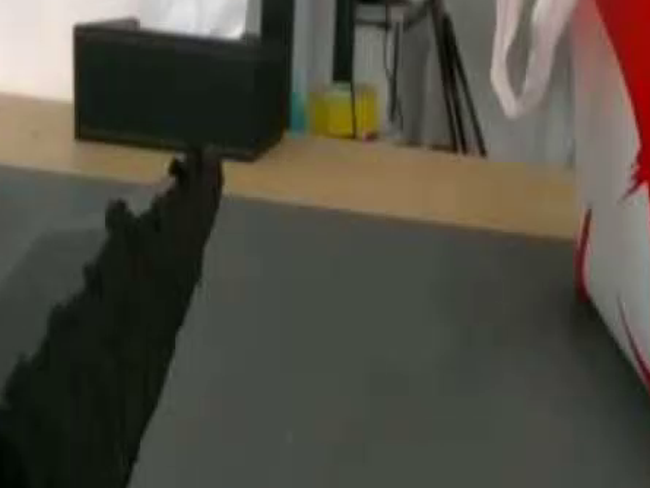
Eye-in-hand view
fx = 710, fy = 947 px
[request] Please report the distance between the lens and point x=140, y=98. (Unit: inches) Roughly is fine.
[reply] ~32 in
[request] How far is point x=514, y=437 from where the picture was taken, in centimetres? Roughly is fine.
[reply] ~36 cm
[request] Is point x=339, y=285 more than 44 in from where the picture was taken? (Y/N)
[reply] N
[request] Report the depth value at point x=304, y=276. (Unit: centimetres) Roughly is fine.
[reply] ~53 cm
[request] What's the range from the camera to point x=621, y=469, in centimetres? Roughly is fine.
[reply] ~33 cm
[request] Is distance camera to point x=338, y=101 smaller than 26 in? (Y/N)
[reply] N
